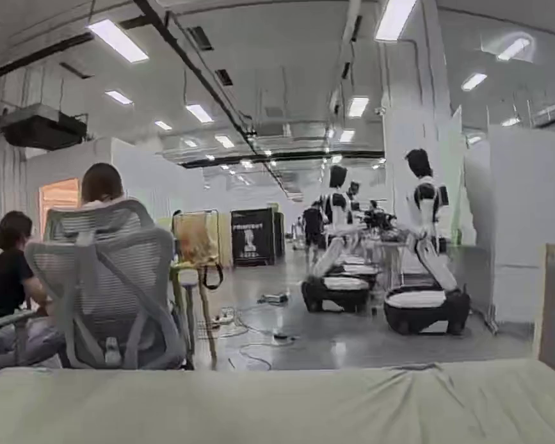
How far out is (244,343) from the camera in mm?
2781

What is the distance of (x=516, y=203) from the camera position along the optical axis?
2565 mm

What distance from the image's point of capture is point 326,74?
24.741ft

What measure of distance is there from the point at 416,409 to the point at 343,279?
3.02m

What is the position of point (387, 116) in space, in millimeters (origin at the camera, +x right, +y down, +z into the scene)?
(1761, -1804, 5792)

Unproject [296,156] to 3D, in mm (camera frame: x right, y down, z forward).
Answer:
(392, -1405, 7744)

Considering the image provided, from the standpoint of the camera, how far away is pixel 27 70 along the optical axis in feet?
20.18

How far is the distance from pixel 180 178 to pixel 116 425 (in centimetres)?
783.6

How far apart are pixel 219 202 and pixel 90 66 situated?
13.621ft

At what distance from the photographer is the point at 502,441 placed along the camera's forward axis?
52.7 centimetres

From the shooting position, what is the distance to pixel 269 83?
25.732 feet

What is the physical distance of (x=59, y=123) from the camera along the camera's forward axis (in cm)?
596.8

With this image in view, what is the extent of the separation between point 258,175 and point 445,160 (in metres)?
4.74

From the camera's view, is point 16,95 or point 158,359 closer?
point 158,359

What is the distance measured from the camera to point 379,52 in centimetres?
607.0

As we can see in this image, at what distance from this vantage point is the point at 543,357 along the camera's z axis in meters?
0.87

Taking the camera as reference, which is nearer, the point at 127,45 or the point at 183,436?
the point at 183,436

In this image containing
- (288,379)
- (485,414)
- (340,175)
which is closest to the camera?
(485,414)

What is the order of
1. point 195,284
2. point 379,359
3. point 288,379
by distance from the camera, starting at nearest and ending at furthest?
point 288,379 < point 195,284 < point 379,359

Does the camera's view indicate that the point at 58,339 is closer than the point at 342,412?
No

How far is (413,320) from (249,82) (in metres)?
6.70

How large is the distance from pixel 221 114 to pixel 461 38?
5.09 metres

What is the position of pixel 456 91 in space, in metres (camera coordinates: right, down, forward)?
(3.373, -2.721, 6.417)
